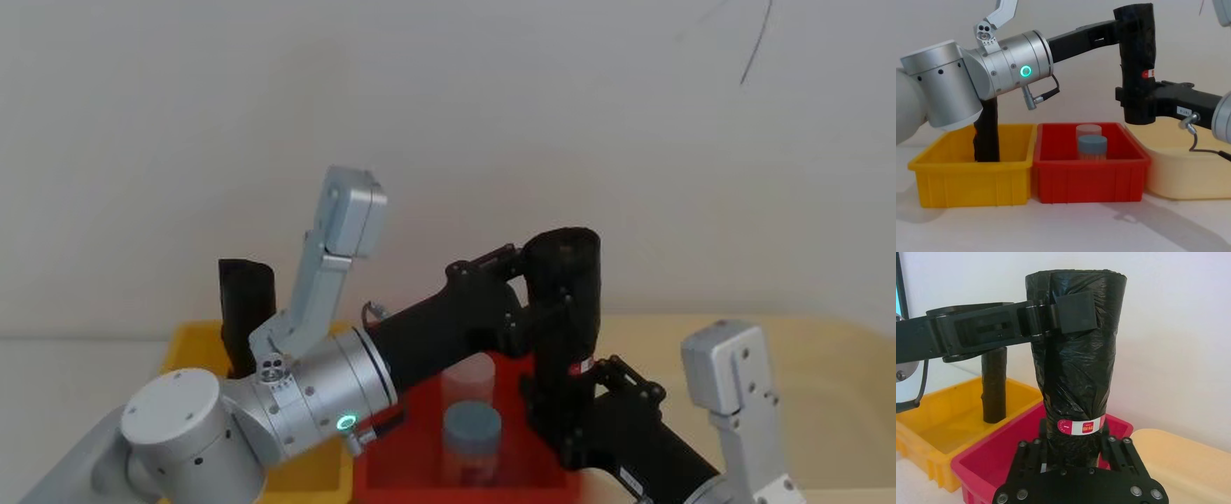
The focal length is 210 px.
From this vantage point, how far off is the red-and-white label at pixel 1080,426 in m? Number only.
0.130
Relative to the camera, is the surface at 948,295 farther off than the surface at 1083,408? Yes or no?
yes
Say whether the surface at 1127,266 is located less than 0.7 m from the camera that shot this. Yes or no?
yes
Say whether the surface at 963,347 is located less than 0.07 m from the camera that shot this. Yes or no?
no
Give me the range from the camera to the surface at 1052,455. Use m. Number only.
0.144
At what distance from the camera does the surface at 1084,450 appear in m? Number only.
0.140
